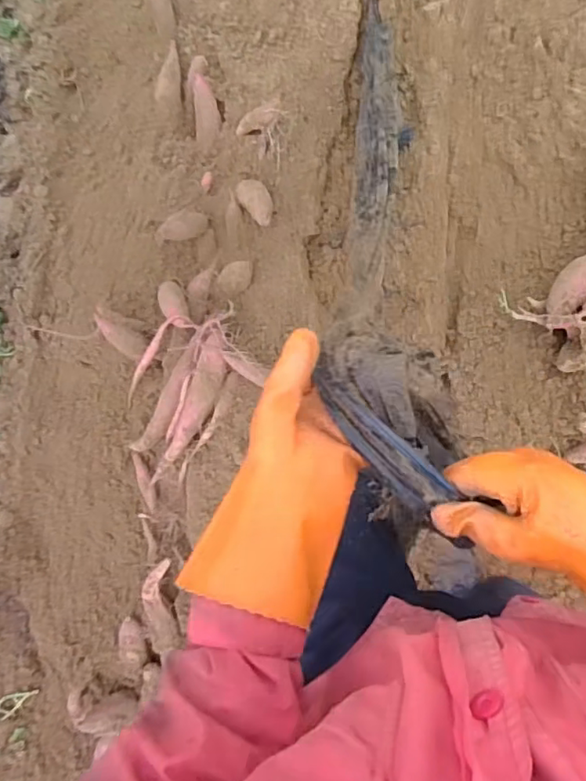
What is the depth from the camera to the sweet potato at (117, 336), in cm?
115.1
